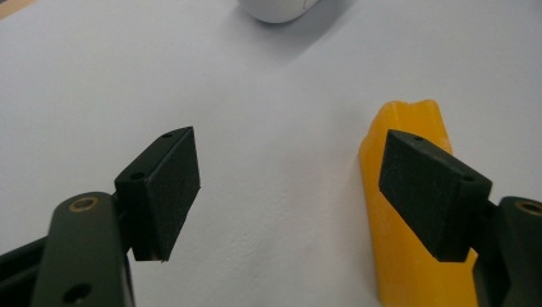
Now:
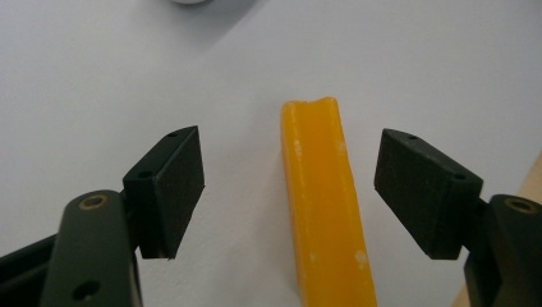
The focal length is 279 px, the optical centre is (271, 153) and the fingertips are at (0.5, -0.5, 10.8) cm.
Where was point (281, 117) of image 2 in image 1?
[380, 116]
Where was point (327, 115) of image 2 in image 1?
[429, 115]
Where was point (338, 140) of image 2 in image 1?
[441, 137]
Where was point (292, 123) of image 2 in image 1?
[394, 120]
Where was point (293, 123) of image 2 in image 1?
[396, 120]
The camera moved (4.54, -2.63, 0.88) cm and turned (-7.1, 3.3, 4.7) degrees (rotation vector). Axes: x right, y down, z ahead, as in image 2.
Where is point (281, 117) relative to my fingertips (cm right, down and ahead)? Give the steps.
In image 1: (380, 116)
Lens distortion: small
Without the rotation = (380, 116) rotated by (7.1, -3.3, -4.7) degrees = (360, 73)
Shift in x = 360 - 281 = 79 px
Pixels from centre = 360 - 271 = 89 px
Depth = (focal length * move right - pixels from centre * move ahead) / shift = (279 * 4.54 - 89 * 0.88) / 79 = (1266.66 - 78.32) / 79 = 1188.34 / 79 = 15.0 cm
Right of the camera = (x - centre x) * depth / focal length = (281 - 271) * 15.0 / 279 = 0.5 cm
Down from the camera = (y - centre y) * depth / focal length = (117 - 153) * 15.0 / 279 = -1.9 cm
Offset = (right, down, depth) - fingertips = (0.5, -1.9, 15.0) - (0.5, -0.5, 10.8) = (0.0, -1.4, 4.2) cm
Between the fingers? no
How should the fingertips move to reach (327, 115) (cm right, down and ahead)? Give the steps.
In image 1: (429, 115)
Lens distortion: small
Without the rotation = (429, 115) rotated by (7.1, -3.3, -4.7) degrees = (407, 68)
Shift in x = 407 - 327 = 80 px
Pixels from centre = 407 - 271 = 136 px
Depth = (focal length * move right - pixels from centre * move ahead) / shift = (279 * 4.54 - 136 * 0.88) / 80 = (1266.66 - 119.68) / 80 = 1146.98 / 80 = 14.3 cm
Right of the camera = (x - centre x) * depth / focal length = (327 - 271) * 14.3 / 279 = 2.9 cm
Down from the camera = (y - centre y) * depth / focal length = (115 - 153) * 14.3 / 279 = -1.9 cm
Offset = (right, down, depth) - fingertips = (2.9, -1.9, 14.3) - (0.5, -0.5, 10.8) = (2.4, -1.4, 3.5) cm
Between the fingers? no
